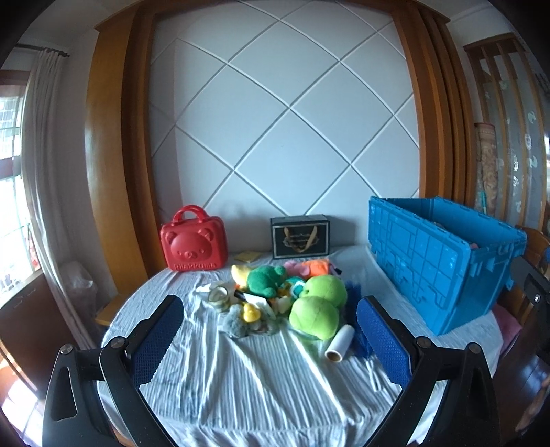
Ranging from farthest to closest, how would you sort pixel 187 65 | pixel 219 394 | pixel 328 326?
pixel 187 65 → pixel 328 326 → pixel 219 394

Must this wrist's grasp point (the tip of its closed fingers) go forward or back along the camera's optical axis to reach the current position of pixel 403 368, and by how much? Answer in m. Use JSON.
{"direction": "back", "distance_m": 0.072}

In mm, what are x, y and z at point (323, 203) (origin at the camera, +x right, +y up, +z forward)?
(274, 163, 1078)

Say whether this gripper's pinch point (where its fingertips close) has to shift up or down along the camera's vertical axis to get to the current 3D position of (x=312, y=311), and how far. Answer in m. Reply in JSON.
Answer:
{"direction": "down", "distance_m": 0.161}

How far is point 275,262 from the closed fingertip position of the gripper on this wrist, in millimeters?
882

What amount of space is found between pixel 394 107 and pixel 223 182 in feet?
3.451

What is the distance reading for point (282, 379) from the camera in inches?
16.24

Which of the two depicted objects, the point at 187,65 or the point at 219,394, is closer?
the point at 219,394

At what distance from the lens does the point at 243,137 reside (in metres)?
0.963

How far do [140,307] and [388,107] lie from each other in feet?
5.080

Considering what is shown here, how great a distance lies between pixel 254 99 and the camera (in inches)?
35.34

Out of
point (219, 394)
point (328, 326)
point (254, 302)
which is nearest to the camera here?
point (219, 394)

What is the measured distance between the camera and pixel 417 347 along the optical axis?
0.203ft

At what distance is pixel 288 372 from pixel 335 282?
0.944 ft

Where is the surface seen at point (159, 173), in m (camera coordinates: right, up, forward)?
(-0.607, 0.335, 1.004)

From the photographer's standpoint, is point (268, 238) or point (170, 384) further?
point (268, 238)

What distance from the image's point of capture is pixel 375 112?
908 mm

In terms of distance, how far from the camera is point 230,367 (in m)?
0.453

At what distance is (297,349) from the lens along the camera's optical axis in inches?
19.70

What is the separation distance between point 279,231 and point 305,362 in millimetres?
627

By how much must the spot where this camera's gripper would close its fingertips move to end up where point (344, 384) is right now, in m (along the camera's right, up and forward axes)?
(0.166, -0.304, 0.240)

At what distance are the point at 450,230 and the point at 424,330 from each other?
518 mm

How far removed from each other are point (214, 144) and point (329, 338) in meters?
0.972

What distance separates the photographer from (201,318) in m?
0.641

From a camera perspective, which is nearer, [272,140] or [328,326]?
[328,326]

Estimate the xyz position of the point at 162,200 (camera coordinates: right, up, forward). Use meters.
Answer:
(-0.604, 0.188, 1.056)

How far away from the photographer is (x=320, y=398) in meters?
0.350
